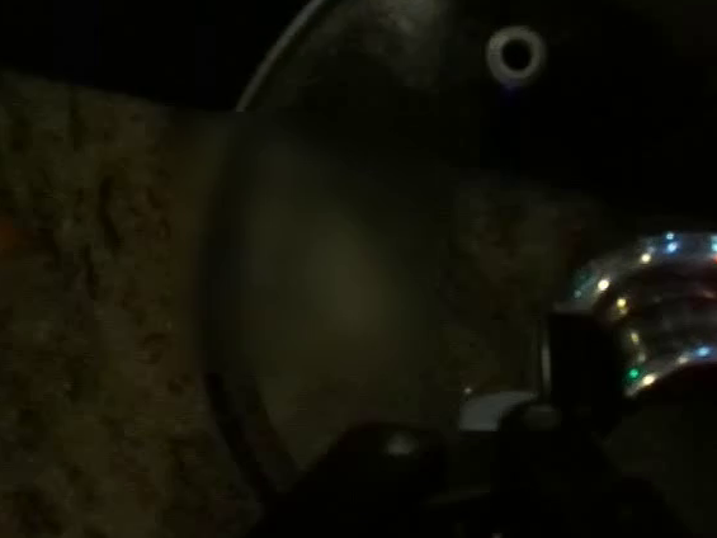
**Need depth of the surface at [109, 465] from the camera. Spell it out.**
three hundred sixty-seven millimetres

**Next, the distance between the surface at [52, 246] and the surface at [391, 437]. Spell it out.**
two hundred forty-six millimetres

**Report the depth value at the surface at [80, 426]. Spell it out.**
three hundred sixty-two millimetres

**Give me the range from the camera to the surface at [173, 182]. Spell it out.**
three hundred twenty-nine millimetres

